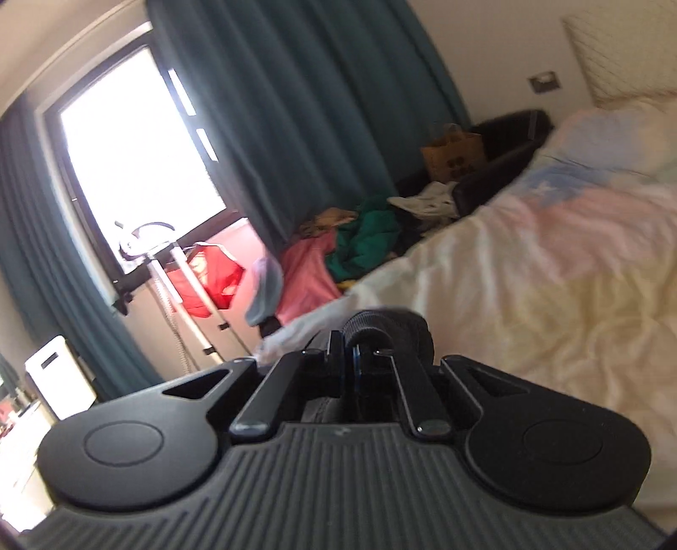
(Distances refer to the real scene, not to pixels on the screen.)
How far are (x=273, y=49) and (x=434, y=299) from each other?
1.639 metres

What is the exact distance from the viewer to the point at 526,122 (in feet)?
4.190

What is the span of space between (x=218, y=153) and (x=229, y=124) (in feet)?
0.545

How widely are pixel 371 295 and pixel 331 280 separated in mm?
655

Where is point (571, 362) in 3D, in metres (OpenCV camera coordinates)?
(0.258, 0.113, 0.278)

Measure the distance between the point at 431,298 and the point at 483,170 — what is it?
2.574ft

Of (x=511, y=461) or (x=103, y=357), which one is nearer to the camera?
(x=511, y=461)

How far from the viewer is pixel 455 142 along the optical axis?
148.7 centimetres

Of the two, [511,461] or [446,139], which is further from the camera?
[446,139]

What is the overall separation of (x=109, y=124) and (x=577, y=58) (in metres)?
2.513

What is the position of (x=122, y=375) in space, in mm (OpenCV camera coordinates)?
(-1322, 674, 1457)

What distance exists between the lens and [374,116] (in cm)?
165.3

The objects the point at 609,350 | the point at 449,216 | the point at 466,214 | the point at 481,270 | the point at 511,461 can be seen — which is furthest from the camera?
the point at 449,216

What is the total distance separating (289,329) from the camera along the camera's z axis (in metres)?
0.609

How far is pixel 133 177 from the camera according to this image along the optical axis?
1573 mm

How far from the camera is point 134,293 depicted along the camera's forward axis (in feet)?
5.084

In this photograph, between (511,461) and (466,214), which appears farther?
(466,214)

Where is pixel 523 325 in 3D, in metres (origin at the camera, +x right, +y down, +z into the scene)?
(0.242, 0.084, 0.374)

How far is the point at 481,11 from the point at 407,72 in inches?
25.15

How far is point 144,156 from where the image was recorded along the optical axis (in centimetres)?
157.3

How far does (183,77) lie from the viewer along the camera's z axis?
1.297 metres

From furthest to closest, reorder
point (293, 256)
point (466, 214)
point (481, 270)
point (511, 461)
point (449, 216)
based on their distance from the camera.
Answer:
point (293, 256) > point (449, 216) > point (466, 214) > point (481, 270) > point (511, 461)

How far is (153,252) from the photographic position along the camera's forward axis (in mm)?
1082
